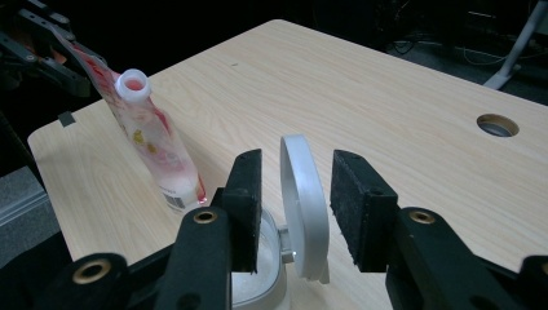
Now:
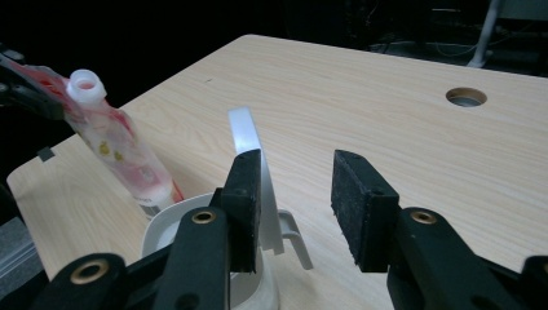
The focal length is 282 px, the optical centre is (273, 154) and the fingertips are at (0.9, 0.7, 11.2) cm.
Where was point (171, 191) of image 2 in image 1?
[195, 186]
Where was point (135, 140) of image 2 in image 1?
[170, 137]
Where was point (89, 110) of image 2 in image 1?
[132, 105]
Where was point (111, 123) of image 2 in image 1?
[153, 118]
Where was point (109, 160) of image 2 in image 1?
[141, 149]
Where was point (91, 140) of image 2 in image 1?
[126, 125]
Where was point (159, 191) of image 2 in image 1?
[184, 185]
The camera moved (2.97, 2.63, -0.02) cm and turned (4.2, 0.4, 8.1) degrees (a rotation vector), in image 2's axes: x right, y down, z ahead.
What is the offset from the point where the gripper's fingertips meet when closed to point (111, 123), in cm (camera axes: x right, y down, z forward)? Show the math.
In image 1: (153, 118)
Lens distortion: small
Without the rotation = (153, 118) rotated by (-4.2, -0.4, -8.1) degrees = (149, 156)
Disparity in x = 149 - 111 = 38 px
Pixels from centre = 149 - 273 = -124 px
Depth = (focal length · move right - pixels from centre · move ahead) / disparity = (282 · 2.97 - (-124) · (-0.02)) / 38 = (837.54 - 2.48) / 38 = 835.06 / 38 = 22.0 cm
Right of the camera = (x - centre x) · depth / focal length = (111 - 273) · 22.0 / 282 = -12.6 cm
Down from the camera = (y - centre y) · depth / focal length = (123 - 154) · 22.0 / 282 = -2.4 cm
From the fingertips = (right, down, depth) - fingertips = (-12.6, -2.4, 22.0) - (0.9, 0.7, 11.2) = (-13.5, -3.1, 10.8) cm
Between the fingers? no
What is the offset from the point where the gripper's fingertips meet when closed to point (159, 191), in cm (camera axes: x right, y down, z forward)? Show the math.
In image 1: (184, 185)
Lens distortion: small
Without the rotation = (184, 185) rotated by (-4.2, -0.4, -8.1) degrees = (188, 219)
Disparity in x = 188 - 159 = 29 px
Pixels from centre = 188 - 273 = -85 px
Depth = (focal length · move right - pixels from centre · move ahead) / disparity = (282 · 2.97 - (-85) · (-0.02)) / 29 = (837.54 - 1.7) / 29 = 835.84 / 29 = 28.8 cm
Right of the camera = (x - centre x) · depth / focal length = (159 - 273) · 28.8 / 282 = -11.6 cm
Down from the camera = (y - centre y) · depth / focal length = (191 - 154) · 28.8 / 282 = 3.8 cm
From the fingertips = (right, down, depth) - fingertips = (-11.6, 3.8, 28.8) - (0.9, 0.7, 11.2) = (-12.5, 3.1, 17.6) cm
Between the fingers? no
